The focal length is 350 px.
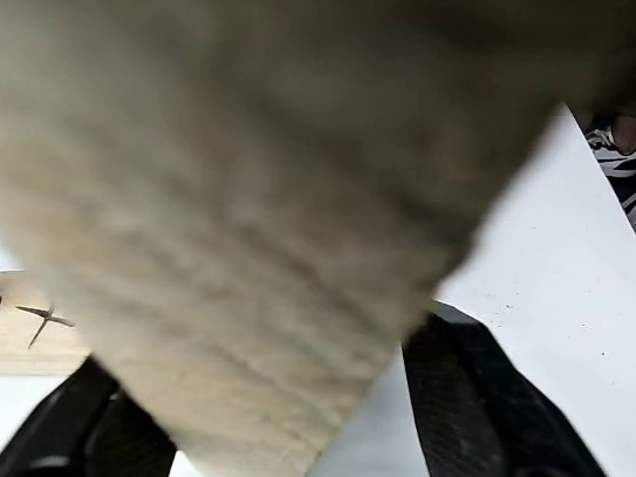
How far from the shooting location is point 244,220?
43mm

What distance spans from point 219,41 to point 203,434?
64 mm

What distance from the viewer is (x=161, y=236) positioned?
4.3cm

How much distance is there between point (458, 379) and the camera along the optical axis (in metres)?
0.061

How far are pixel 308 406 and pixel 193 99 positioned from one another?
0.049 metres

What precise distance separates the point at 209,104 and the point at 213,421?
5.3cm

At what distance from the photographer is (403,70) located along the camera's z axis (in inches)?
1.52

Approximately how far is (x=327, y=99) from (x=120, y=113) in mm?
21

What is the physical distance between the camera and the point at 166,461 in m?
0.069

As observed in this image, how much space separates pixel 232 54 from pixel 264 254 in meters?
0.022

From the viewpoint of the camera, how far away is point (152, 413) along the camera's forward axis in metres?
0.061

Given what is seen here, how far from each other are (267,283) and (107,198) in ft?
0.073

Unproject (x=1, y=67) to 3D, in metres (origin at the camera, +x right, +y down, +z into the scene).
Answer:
(-0.030, -0.016, 0.034)

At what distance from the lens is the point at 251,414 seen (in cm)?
5.9

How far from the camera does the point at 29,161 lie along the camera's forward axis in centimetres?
4.1

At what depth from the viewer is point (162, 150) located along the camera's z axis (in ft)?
0.136

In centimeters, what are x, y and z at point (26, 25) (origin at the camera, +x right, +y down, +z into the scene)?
(-2.6, -1.9, 3.3)

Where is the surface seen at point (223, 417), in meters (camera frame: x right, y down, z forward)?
(-0.017, 0.032, 0.061)
